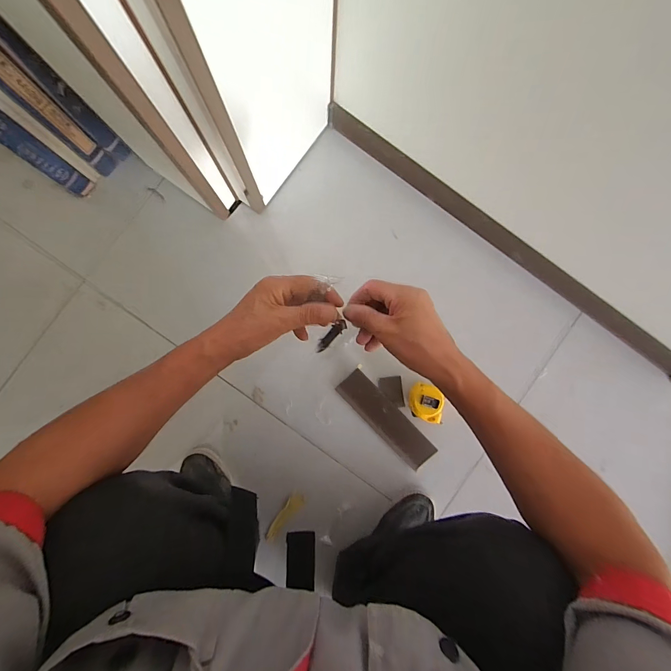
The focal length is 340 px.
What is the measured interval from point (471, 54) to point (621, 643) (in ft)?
2.319

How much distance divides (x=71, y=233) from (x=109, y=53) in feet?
1.495

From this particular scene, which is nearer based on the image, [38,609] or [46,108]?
[38,609]

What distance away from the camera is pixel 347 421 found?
650 millimetres

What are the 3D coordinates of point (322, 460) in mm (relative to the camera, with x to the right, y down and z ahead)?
(-25, 238, 650)

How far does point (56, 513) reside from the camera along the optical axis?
0.887 feet

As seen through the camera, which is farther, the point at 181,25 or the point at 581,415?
the point at 581,415

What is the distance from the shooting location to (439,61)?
1.785 feet

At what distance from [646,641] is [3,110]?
83.6 cm

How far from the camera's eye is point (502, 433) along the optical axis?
0.309 meters

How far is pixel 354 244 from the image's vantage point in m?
0.680

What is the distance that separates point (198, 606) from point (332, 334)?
27.2 centimetres

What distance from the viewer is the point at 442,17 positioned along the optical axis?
0.504 meters

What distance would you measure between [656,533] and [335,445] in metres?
0.785

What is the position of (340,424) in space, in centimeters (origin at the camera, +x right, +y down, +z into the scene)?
(0.9, 17.0, 64.8)

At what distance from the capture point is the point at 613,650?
0.224 meters

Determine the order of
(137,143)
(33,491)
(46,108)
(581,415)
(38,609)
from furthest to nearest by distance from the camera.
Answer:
(581,415), (137,143), (46,108), (33,491), (38,609)

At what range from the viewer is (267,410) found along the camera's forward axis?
2.097ft

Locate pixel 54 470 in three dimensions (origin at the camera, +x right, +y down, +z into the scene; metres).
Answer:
(-0.222, 0.107, 0.270)

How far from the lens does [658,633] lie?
21.9cm

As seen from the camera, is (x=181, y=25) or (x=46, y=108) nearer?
(x=181, y=25)

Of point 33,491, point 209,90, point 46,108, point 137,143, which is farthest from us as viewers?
point 137,143

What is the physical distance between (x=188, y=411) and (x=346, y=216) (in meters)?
0.523
